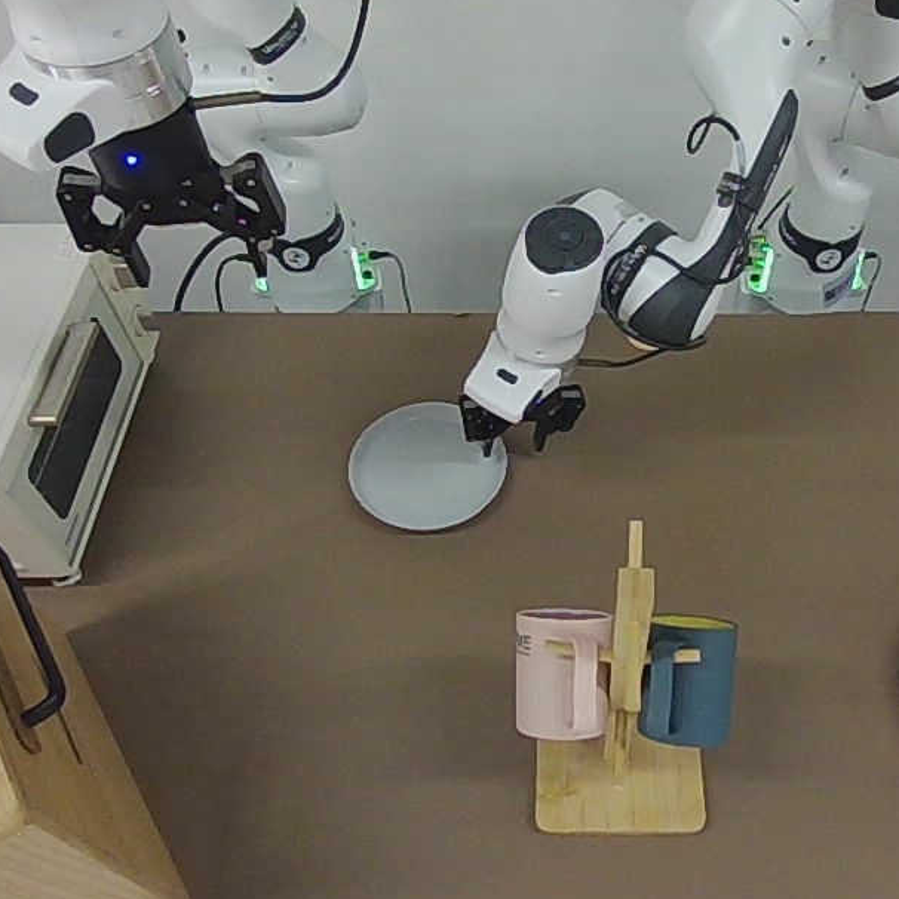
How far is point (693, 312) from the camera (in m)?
0.83
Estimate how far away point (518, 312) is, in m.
0.81
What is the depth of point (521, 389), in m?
0.87
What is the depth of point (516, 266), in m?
0.79
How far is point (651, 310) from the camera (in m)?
0.83
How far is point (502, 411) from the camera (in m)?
0.86
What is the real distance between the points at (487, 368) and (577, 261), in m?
0.16
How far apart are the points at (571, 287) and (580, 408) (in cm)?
25.1
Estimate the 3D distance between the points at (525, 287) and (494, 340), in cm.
10.7
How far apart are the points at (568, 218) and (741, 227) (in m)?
0.16
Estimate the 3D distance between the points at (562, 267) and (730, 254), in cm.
16.8
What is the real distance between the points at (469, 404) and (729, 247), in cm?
32.0
